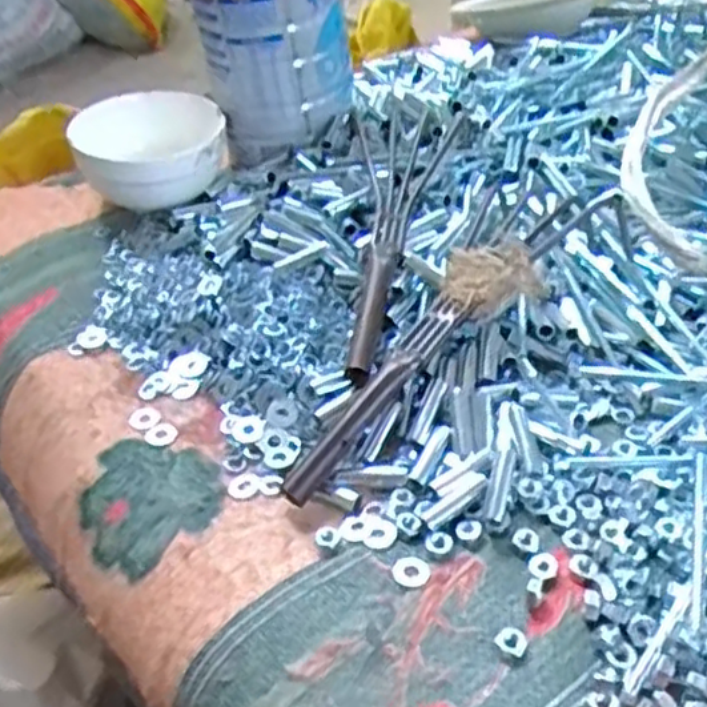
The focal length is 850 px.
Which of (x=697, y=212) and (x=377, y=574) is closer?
(x=377, y=574)

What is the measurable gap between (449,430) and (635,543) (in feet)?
0.388

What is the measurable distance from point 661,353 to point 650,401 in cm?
4.3

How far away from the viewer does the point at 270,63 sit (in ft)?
2.234

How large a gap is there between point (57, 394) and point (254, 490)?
16.4 cm

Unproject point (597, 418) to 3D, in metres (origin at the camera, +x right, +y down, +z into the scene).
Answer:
(0.148, 0.040, 0.518)

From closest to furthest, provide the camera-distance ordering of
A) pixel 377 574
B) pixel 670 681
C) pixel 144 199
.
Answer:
pixel 670 681
pixel 377 574
pixel 144 199

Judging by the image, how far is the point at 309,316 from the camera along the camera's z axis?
1.886ft

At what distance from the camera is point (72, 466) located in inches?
20.41

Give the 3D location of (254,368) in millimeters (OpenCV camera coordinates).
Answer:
(-64, 9, 551)

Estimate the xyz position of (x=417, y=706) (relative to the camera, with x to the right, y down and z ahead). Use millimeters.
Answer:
(28, 157, 385)

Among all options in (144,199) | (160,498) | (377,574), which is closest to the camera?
(377,574)

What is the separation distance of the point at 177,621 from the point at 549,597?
18.6 cm

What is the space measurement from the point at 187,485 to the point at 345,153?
1.079 ft

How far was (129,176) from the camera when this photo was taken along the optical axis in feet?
2.300

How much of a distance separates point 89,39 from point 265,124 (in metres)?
2.124

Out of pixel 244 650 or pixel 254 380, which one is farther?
pixel 254 380

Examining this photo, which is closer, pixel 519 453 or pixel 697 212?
pixel 519 453

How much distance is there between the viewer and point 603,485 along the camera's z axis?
0.474 meters

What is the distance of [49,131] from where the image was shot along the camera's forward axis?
89.4cm

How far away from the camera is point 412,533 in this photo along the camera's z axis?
461 millimetres

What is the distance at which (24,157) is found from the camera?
888 millimetres

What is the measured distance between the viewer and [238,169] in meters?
0.759
